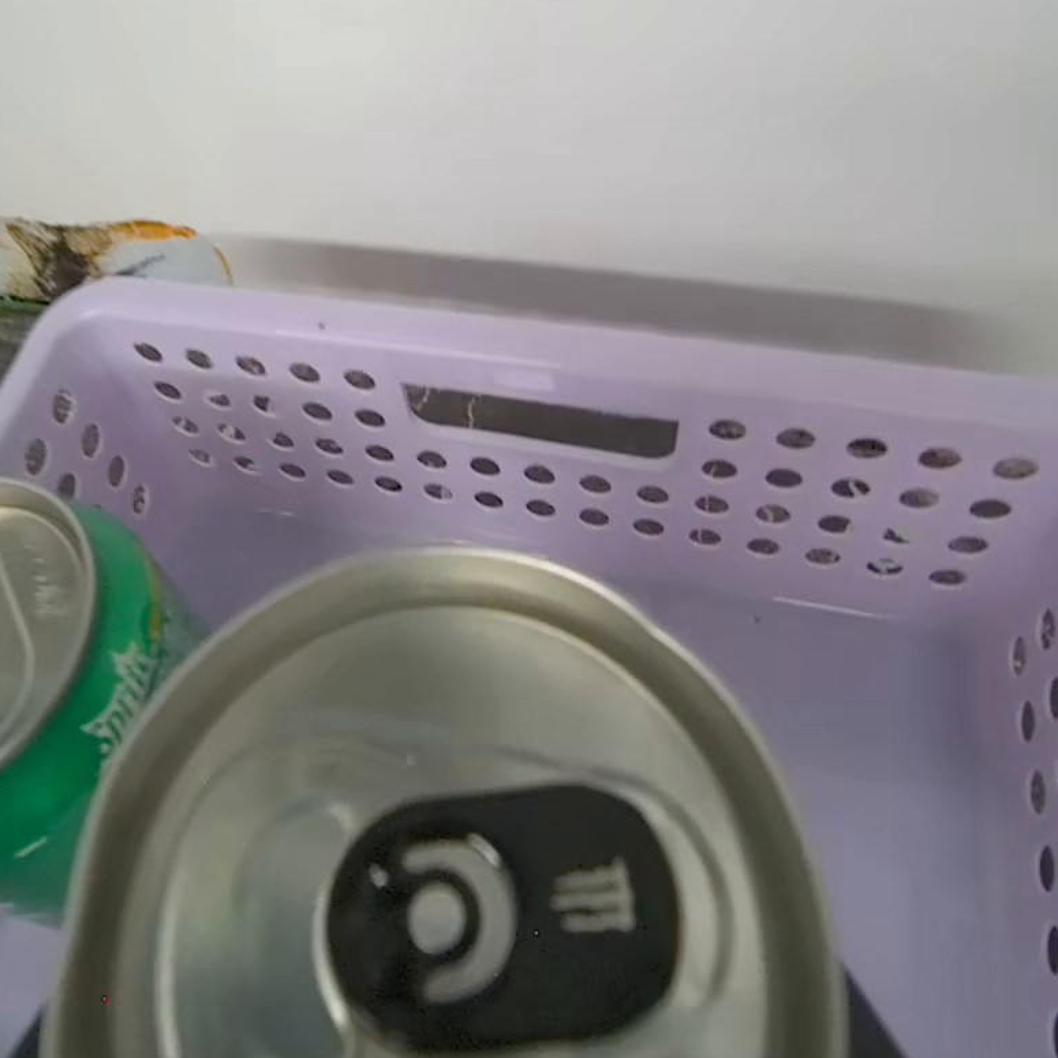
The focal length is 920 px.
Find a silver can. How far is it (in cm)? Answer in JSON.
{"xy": [453, 960], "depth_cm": 7.2}
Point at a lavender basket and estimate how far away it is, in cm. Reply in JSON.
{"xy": [908, 545], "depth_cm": 22.5}
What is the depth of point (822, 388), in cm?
20.0
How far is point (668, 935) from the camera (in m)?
0.072
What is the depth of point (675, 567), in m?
0.260
